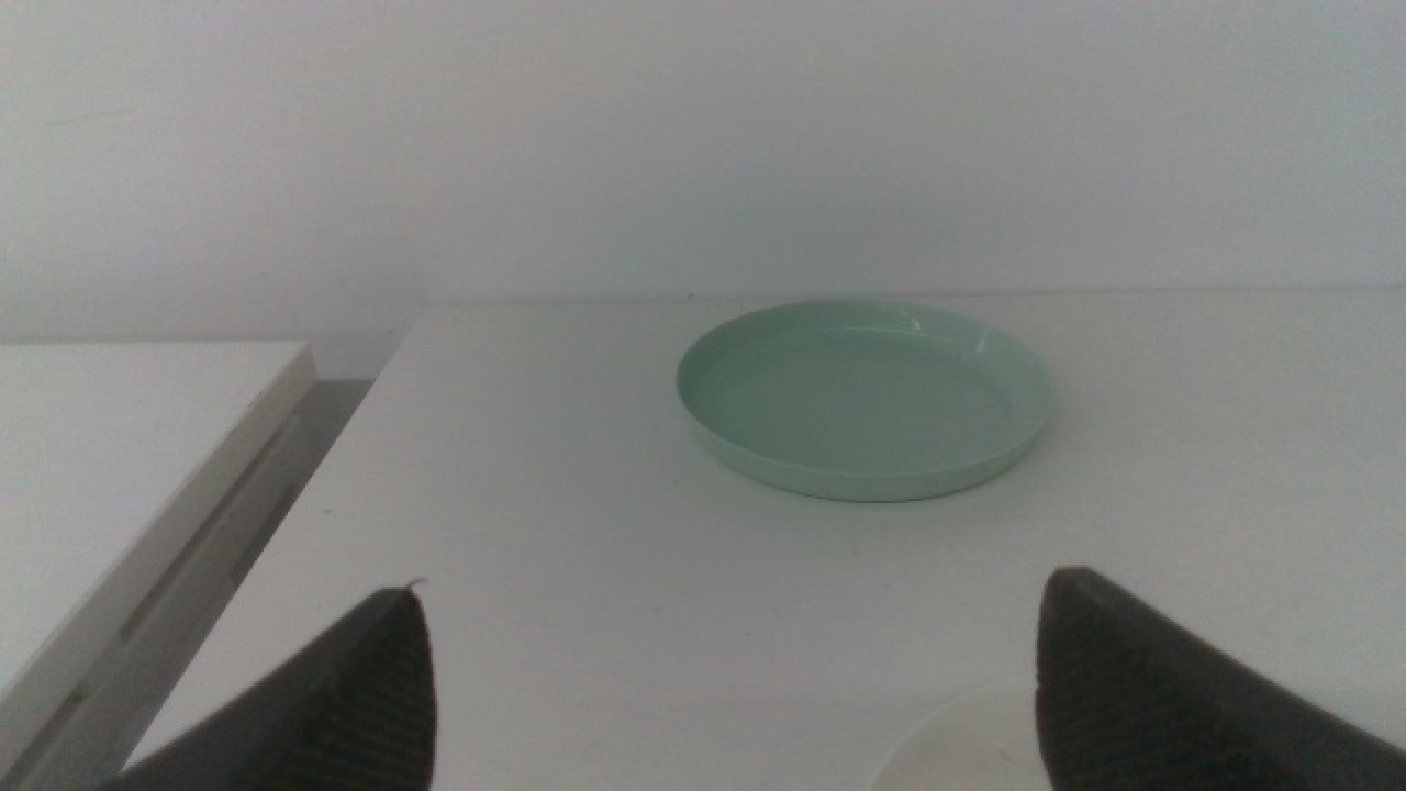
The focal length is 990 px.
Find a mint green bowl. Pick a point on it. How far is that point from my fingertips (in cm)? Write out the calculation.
Where the fingertips would meet: at (745, 639), depth: about 11.9 cm
Mint green bowl: at (871, 403), depth: about 51.1 cm
Ahead = object depth - fingertip depth = 51.1 - 11.9 = 39.2 cm
Right of the fingertips: about 7.7 cm
Down from the fingertips: about -2.7 cm
Total distance = sqrt(ahead^2 + right^2 + down^2) = sqrt(39.2^2 + 7.7^2 + (-2.7)^2) = 40.0 cm
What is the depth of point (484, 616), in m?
0.379
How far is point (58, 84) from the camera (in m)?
0.582
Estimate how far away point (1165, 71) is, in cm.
55.9
